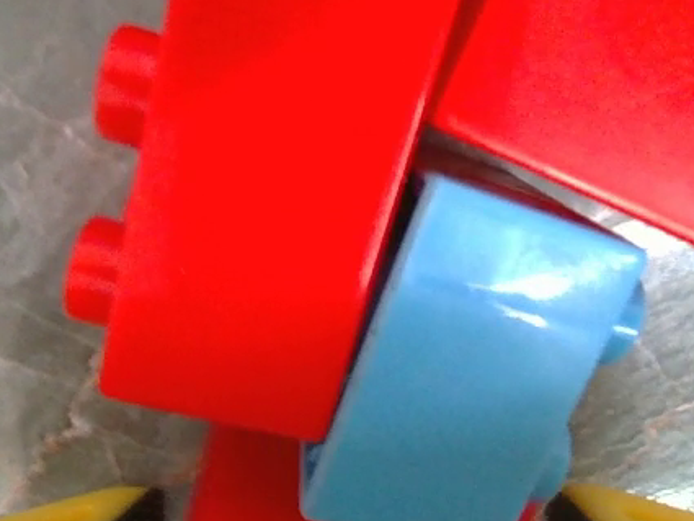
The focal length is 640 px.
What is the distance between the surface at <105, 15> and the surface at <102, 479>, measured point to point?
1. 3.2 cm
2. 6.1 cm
2. 6.1 cm
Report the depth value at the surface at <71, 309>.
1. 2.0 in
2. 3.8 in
1. 2.0 in
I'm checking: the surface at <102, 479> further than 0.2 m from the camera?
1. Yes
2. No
2. No
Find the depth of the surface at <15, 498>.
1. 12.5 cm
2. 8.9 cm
2. 8.9 cm
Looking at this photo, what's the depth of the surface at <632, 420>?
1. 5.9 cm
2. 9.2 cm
2. 9.2 cm
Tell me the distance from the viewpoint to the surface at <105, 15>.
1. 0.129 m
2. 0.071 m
2. 0.071 m
